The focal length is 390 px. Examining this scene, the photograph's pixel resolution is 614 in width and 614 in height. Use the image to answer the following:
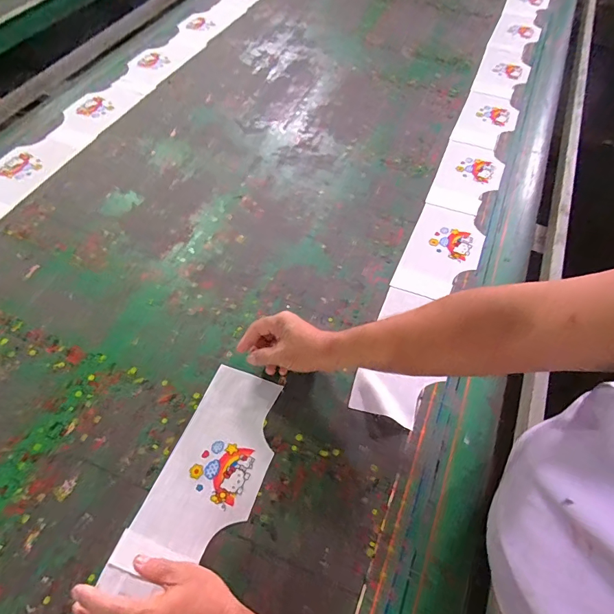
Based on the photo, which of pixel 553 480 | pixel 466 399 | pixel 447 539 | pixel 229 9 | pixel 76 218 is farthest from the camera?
pixel 229 9

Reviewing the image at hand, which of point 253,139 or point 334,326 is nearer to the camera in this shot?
point 334,326

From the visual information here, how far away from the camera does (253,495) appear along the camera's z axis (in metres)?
0.516

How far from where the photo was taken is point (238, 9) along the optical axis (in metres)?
1.294

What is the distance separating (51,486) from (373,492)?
1.407ft

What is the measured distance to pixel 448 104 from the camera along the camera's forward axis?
1.004 m

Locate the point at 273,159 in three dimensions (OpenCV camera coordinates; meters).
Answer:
(-0.070, -0.328, 0.912)

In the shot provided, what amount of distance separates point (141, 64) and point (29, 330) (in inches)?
32.13

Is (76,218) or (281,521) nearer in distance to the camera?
(281,521)

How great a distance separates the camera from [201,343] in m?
0.645

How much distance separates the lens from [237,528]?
0.493 meters

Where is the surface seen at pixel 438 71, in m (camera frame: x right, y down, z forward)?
(0.365, -0.640, 1.087)

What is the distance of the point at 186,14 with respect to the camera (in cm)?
128.7

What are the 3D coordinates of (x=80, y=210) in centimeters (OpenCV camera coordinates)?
(-44.0, -18.6, 82.1)

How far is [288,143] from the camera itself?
937 millimetres

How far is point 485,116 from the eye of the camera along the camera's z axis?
38.01 inches

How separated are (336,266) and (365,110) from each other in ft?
1.692

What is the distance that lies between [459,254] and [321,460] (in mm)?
458

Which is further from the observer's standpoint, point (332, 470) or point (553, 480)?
point (332, 470)

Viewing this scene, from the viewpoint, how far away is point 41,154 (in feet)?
2.993

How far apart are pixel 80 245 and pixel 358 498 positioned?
671mm

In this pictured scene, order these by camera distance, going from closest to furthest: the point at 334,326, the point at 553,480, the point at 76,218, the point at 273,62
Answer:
the point at 553,480 < the point at 334,326 < the point at 76,218 < the point at 273,62

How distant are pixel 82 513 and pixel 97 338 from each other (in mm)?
262
